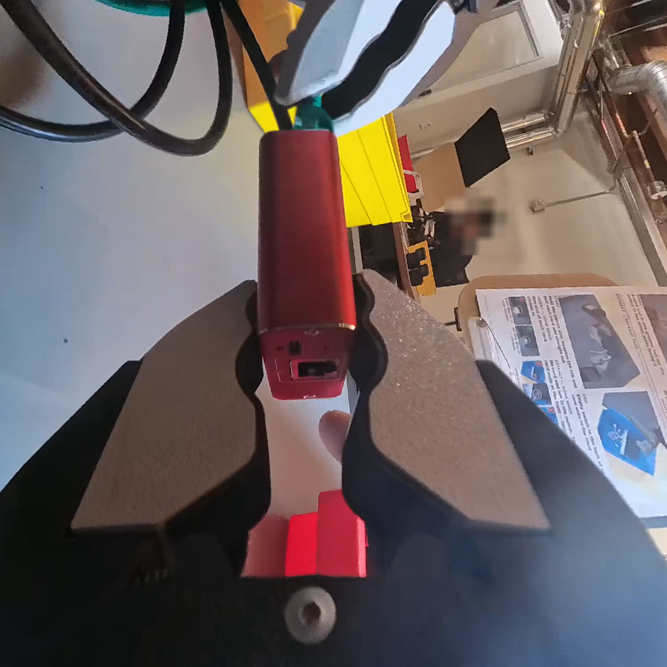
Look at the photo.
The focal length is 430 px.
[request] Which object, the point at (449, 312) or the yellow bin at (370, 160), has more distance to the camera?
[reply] The point at (449, 312).
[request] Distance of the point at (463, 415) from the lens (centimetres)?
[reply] Around 8.3 centimetres.
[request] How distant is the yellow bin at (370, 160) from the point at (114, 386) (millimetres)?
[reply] Around 384 millimetres.
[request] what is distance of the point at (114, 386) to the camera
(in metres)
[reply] Around 0.085 metres.
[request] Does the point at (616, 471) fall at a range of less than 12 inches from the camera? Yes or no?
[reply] No.
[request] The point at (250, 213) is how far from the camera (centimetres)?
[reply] Around 30.5 centimetres.
